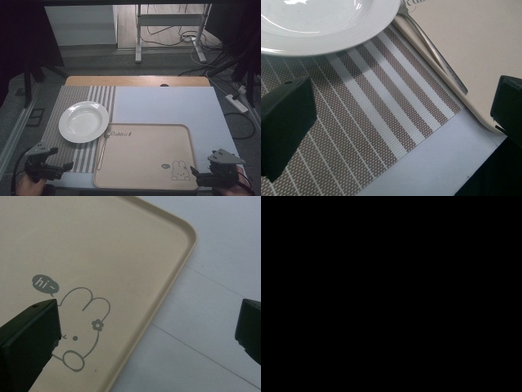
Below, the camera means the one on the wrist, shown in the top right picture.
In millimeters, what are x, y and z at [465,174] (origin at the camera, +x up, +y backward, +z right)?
(-71, -162, 68)

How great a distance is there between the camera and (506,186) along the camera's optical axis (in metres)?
0.166

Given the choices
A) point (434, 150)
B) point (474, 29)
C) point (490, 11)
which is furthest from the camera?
point (490, 11)

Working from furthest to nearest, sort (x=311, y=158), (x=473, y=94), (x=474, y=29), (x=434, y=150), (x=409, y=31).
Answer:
(x=474, y=29) > (x=409, y=31) > (x=473, y=94) > (x=434, y=150) > (x=311, y=158)

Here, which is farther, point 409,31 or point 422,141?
point 409,31

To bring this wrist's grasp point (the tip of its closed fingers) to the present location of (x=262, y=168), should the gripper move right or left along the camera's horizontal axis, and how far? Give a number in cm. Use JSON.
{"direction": "left", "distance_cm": 4.7}

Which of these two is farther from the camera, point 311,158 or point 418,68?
point 418,68

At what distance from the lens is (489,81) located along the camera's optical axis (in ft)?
0.717

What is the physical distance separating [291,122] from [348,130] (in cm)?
9.0

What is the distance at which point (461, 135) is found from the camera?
17.9 cm

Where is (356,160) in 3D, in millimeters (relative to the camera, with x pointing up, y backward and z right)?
(-52, -148, -29)

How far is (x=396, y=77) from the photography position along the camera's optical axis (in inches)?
7.68

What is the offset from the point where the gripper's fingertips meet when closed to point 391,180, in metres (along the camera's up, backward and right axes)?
(-0.073, -0.039, -0.005)

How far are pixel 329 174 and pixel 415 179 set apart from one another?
0.071 m

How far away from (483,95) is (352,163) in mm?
162

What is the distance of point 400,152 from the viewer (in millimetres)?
158

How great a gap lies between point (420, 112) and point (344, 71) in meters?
0.089

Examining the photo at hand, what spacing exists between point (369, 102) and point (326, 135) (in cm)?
5.0

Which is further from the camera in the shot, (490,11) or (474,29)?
(490,11)

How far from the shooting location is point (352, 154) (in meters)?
0.149

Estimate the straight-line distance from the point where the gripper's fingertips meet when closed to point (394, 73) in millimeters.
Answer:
92

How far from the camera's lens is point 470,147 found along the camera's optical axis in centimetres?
17.5

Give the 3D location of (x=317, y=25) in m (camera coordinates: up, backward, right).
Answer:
(0.081, -0.198, -0.083)

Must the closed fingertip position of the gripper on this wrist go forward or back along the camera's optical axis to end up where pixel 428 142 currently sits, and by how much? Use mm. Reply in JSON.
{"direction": "forward", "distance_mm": 61}

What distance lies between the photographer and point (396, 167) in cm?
15.2

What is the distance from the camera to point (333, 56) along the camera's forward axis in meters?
0.190

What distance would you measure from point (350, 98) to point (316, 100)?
3.1 centimetres
